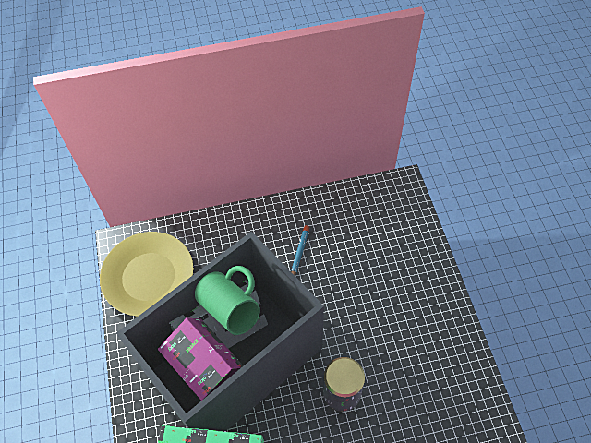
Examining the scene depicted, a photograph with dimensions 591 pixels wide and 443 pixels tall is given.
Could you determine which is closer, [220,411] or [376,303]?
[220,411]

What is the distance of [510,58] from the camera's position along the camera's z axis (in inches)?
104.14

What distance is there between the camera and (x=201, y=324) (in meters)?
1.18

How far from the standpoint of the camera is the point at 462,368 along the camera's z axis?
1.31 meters

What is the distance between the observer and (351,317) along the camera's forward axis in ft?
4.49

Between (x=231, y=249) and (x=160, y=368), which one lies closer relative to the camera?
(x=231, y=249)

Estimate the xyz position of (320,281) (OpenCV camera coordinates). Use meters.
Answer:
(0.054, 0.129, 1.410)

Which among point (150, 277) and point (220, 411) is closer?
point (220, 411)

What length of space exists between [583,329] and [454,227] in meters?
0.52

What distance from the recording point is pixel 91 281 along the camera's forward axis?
7.183ft

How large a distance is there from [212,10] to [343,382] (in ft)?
6.78

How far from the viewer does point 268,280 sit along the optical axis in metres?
1.31

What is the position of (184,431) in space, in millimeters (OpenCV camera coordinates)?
(-177, 334, 1048)

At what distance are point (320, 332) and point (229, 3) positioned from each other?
78.45 inches

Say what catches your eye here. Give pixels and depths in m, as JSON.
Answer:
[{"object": "mug", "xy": [227, 298], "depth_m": 1.129}, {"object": "box", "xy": [199, 356], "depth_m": 1.121}]

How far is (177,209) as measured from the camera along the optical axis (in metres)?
1.74

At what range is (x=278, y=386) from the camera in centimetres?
129.8

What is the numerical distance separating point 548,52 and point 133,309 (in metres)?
2.06
